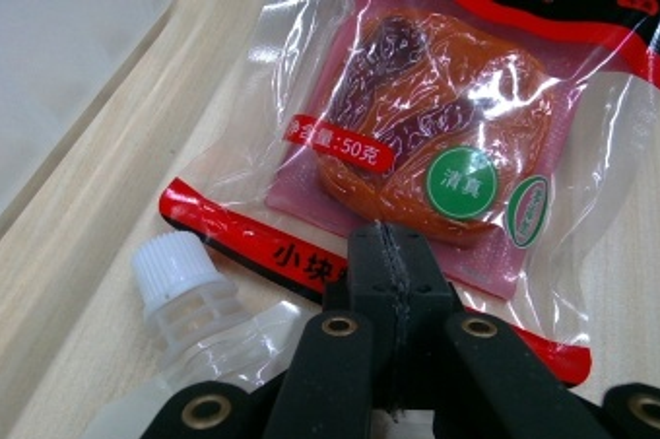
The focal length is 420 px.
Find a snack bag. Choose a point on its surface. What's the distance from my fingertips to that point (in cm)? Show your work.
Where the fingertips would meet: pixel (381, 261), depth ≈ 11.4 cm
Snack bag: pixel (447, 117), depth ≈ 10.8 cm
Ahead = object depth − fingertip depth = 10.8 − 11.4 = -0.6 cm
Right of the fingertips ≈ 1.7 cm
Down from the fingertips ≈ -3.7 cm
Straight-line distance = √(ahead² + right² + down²) = √((-0.6)² + 1.7² + (-3.7)²) = 4.1 cm
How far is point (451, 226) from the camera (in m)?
0.105
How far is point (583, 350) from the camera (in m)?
0.109
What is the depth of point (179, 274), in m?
0.094
